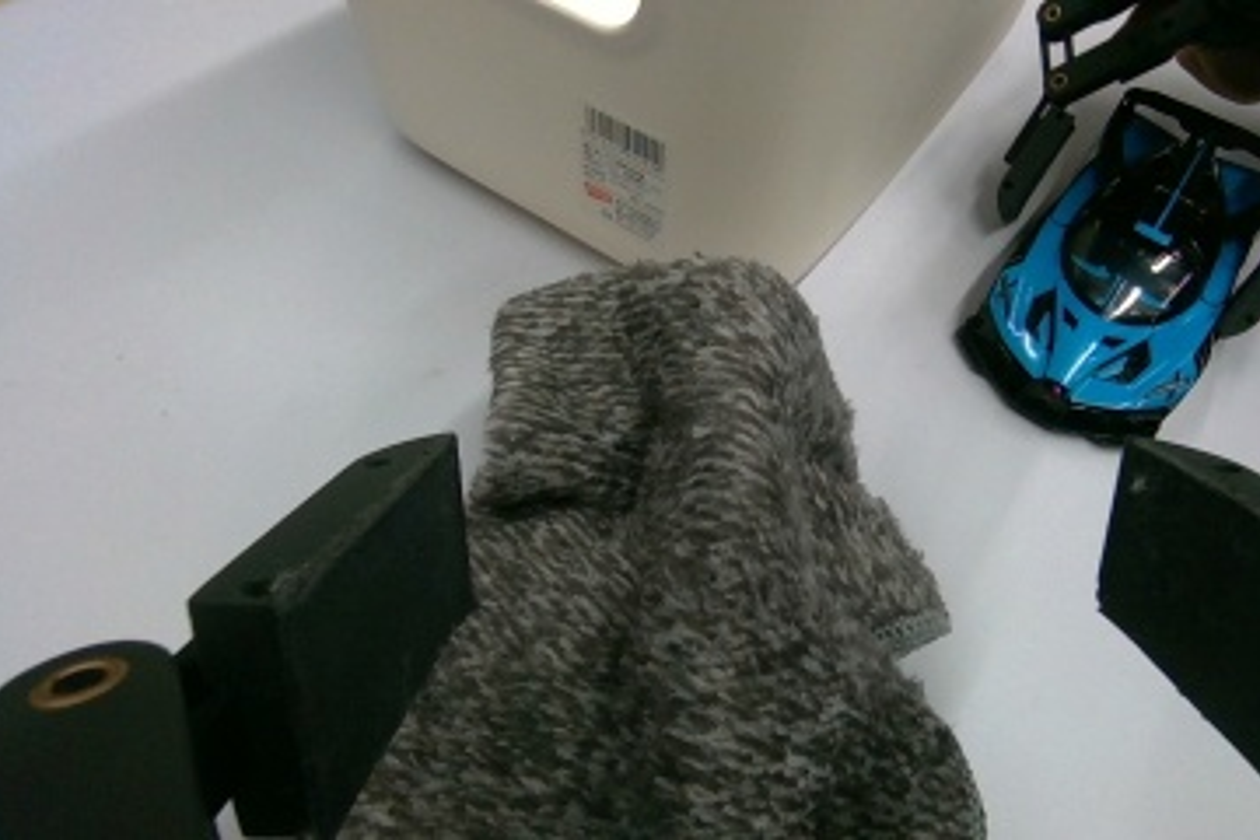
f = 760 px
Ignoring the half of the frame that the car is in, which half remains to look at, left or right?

left

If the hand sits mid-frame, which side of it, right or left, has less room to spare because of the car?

right

